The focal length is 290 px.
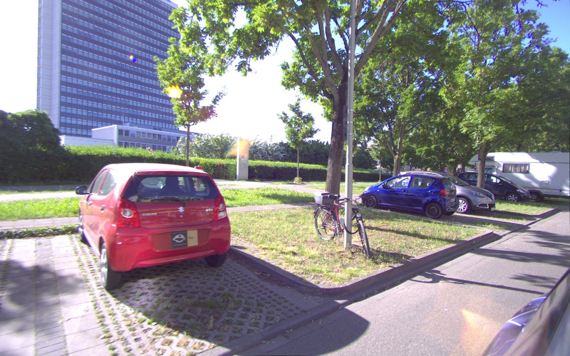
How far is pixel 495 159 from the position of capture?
1933cm

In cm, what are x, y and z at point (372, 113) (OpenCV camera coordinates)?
(631, -410, 2042)

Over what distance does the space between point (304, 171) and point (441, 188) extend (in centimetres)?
2043

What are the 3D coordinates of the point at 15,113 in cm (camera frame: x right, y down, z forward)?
(-1184, -262, 1312)

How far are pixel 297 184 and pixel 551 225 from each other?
12756 mm

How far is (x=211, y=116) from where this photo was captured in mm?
15452

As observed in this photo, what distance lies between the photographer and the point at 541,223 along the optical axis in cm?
983

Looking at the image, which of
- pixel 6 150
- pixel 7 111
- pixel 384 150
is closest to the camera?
pixel 6 150

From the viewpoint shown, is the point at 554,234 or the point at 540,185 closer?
the point at 554,234

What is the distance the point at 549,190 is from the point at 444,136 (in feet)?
57.5

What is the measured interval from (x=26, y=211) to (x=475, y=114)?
16.8 meters

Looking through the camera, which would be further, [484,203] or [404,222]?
[484,203]

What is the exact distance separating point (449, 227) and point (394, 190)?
3.24 meters

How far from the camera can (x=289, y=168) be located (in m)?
28.0

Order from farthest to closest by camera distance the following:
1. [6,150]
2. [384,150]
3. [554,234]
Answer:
1. [384,150]
2. [6,150]
3. [554,234]

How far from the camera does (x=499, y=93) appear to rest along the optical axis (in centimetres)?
1213

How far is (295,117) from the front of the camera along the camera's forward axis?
22.7 m

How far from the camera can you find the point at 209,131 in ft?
137

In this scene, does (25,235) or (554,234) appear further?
(554,234)

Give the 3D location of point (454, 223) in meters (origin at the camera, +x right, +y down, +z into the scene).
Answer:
(5.01, 1.36, 8.50)

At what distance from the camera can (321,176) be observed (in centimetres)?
3355

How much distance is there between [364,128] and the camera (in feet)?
87.0

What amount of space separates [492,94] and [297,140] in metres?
12.6
